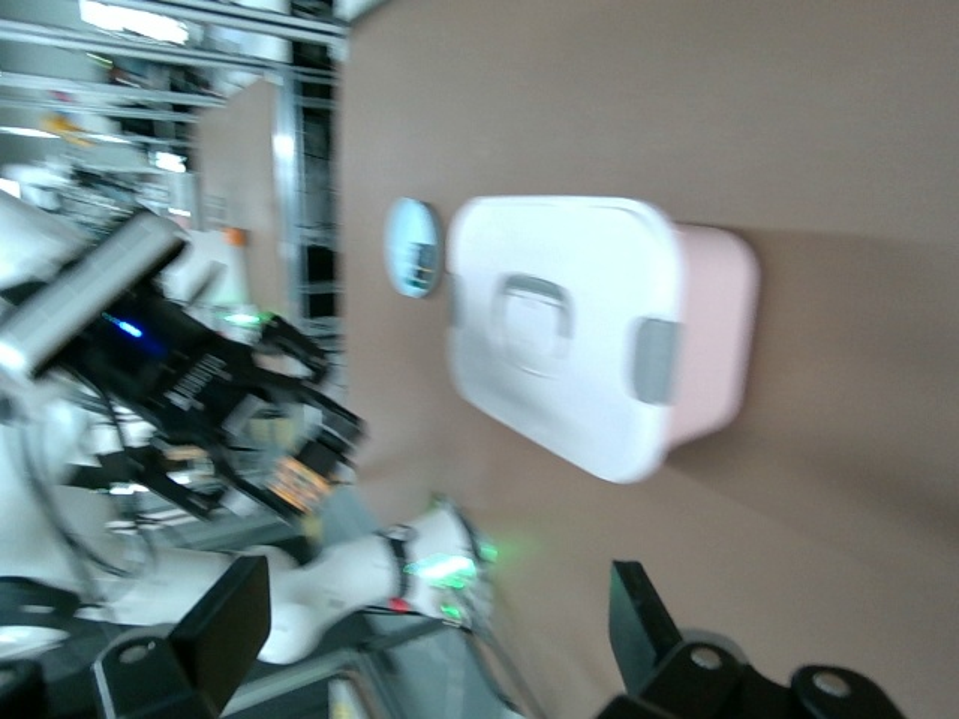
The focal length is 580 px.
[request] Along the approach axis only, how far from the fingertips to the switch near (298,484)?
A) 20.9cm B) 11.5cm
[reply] A) 20.9cm
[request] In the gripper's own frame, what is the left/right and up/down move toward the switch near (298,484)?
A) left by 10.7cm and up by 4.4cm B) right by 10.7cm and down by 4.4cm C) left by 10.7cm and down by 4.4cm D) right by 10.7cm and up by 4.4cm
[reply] C) left by 10.7cm and down by 4.4cm
